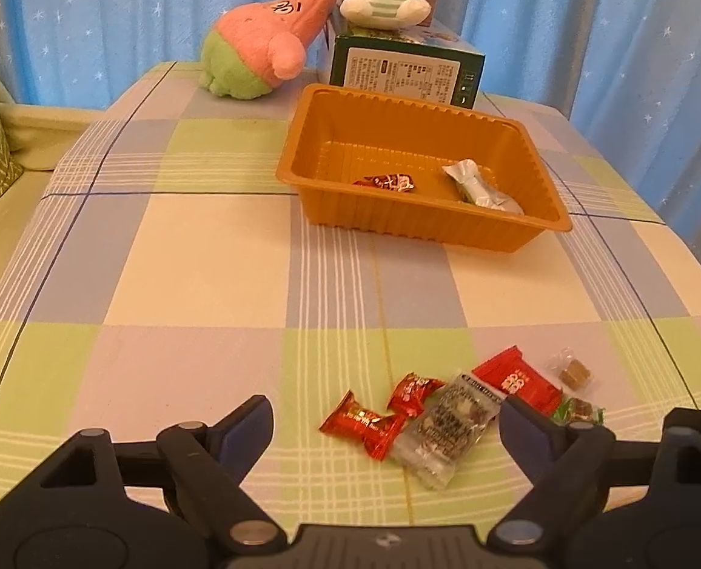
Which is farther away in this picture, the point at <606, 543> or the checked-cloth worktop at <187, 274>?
the checked-cloth worktop at <187, 274>
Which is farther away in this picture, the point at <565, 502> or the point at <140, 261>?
the point at <140, 261>
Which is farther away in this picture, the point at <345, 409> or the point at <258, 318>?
the point at <258, 318>
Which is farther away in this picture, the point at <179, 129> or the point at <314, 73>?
the point at <314, 73>
